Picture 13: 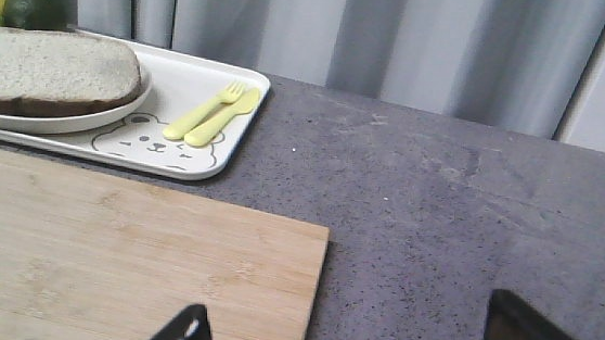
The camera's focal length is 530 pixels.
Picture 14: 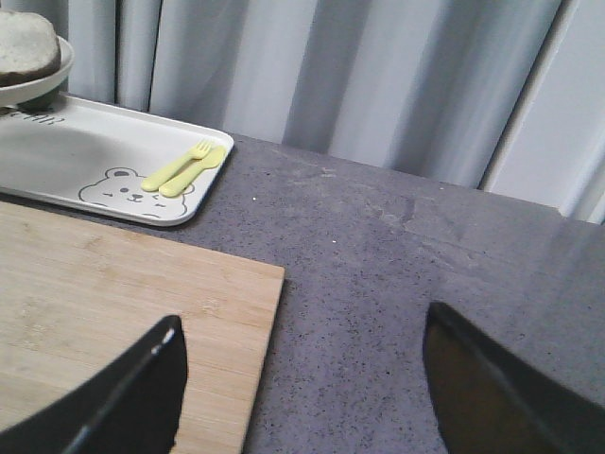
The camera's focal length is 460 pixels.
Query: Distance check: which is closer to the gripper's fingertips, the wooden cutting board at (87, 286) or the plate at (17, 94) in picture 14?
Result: wooden cutting board
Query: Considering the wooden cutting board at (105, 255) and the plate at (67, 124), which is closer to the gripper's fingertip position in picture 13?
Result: wooden cutting board
